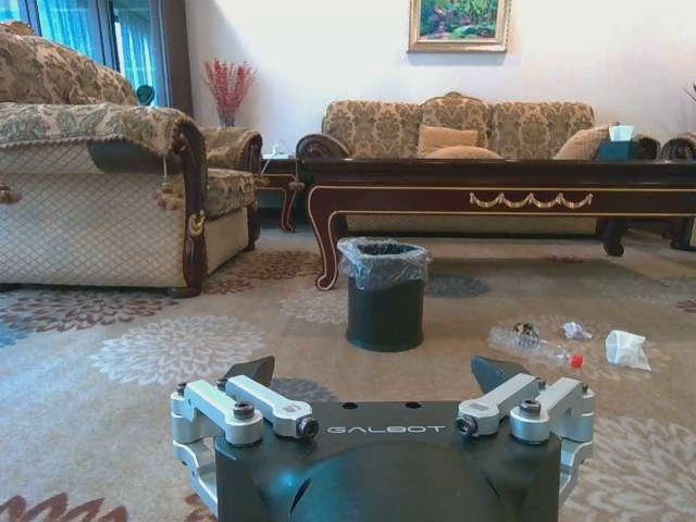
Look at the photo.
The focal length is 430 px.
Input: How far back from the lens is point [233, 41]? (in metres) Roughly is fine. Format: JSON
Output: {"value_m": 3.5}
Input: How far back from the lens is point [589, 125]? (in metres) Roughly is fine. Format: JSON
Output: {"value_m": 3.2}
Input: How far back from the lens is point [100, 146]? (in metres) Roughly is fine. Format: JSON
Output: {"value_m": 1.3}
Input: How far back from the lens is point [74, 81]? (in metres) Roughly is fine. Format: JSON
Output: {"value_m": 1.8}
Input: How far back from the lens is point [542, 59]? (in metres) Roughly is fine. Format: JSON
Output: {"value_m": 3.4}
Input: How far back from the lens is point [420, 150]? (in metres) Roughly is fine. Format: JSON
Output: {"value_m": 3.2}
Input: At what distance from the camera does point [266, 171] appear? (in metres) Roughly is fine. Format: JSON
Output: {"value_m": 2.9}
